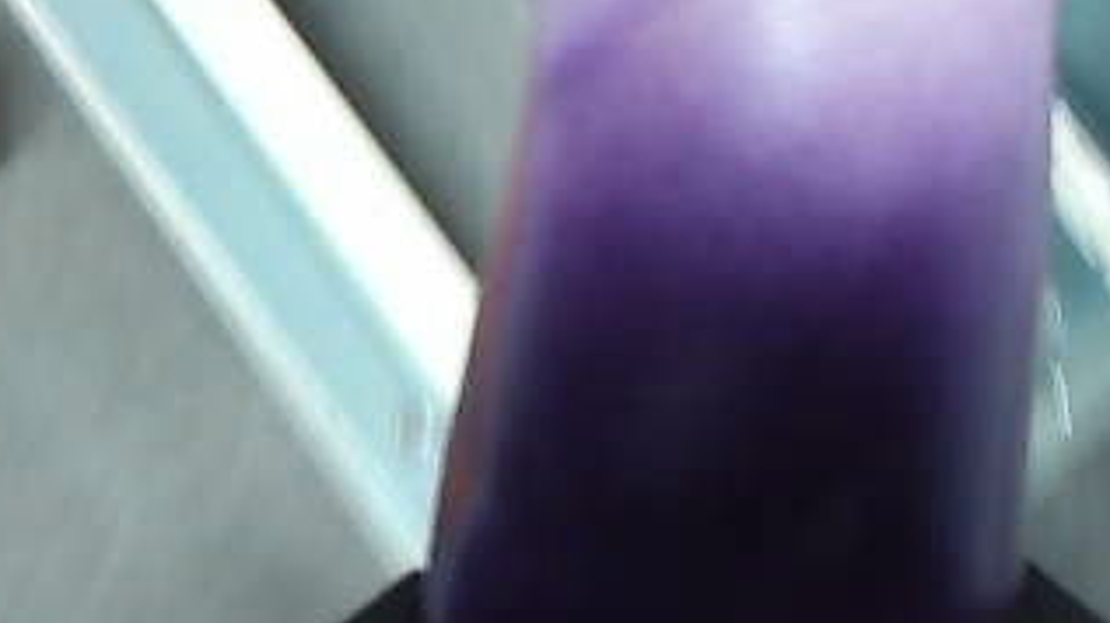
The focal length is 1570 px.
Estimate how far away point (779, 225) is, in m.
0.10
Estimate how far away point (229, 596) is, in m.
0.32
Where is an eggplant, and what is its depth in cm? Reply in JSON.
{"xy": [768, 456], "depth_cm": 10.1}
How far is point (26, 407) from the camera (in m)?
0.32
